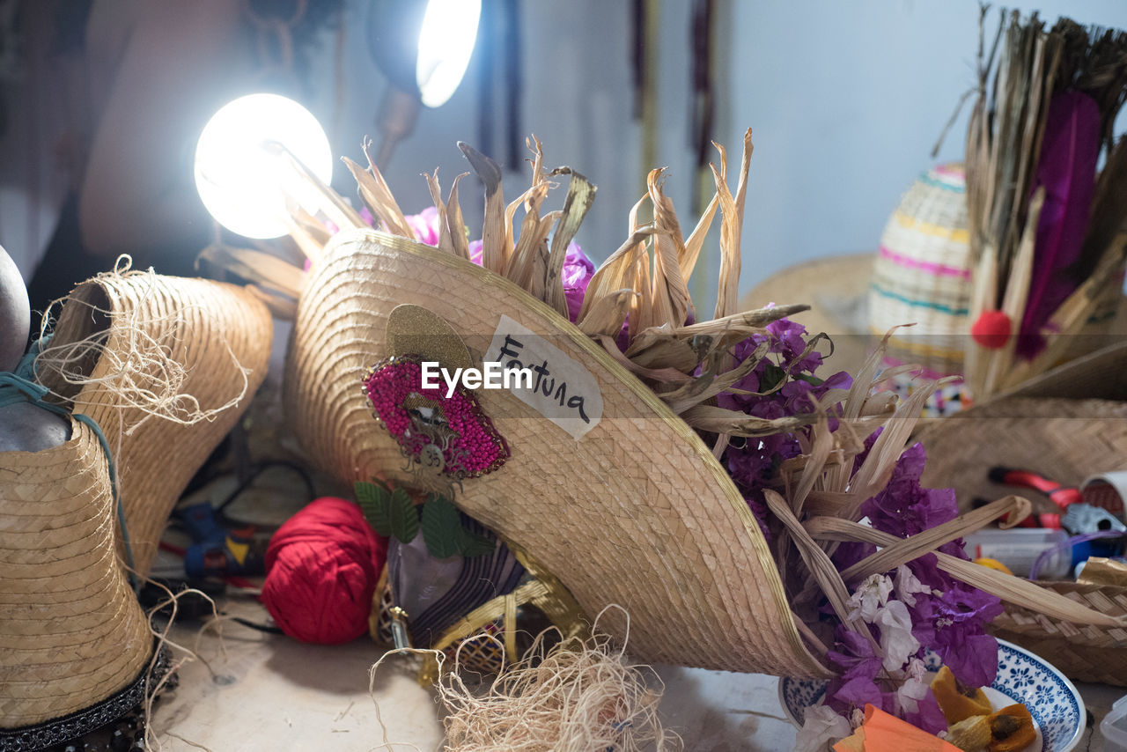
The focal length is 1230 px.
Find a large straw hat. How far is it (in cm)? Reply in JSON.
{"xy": [551, 475], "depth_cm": 72.7}
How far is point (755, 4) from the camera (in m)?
1.39
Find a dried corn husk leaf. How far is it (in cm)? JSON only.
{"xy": [939, 537], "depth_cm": 68.8}
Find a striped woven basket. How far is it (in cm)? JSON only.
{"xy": [925, 274], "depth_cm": 119.3}
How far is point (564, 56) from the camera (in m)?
1.37
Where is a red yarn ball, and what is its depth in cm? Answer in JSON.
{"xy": [324, 573], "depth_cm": 81.9}
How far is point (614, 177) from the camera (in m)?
1.42
